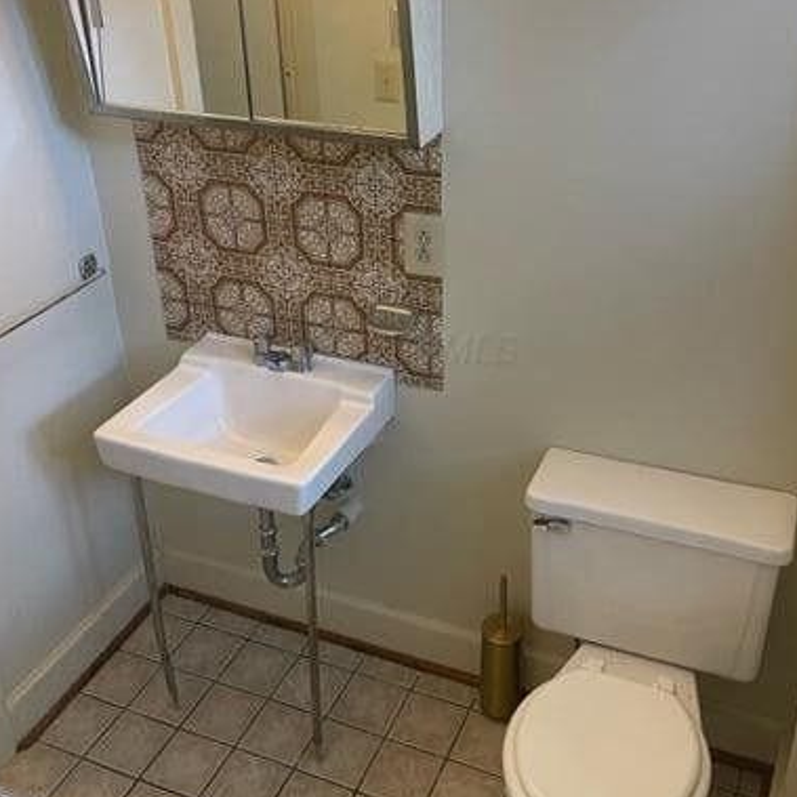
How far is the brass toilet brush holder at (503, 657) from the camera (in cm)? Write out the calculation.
Opposite edges: (501, 575), (501, 722)
Actual size ≈ 34.1 cm
Apparent size = 722 - 575 = 147 px
Focal length ≈ 1010 px
Distance = focal length * actual size / apparent size = 1010 * 34.1 / 147 = 234.3 cm
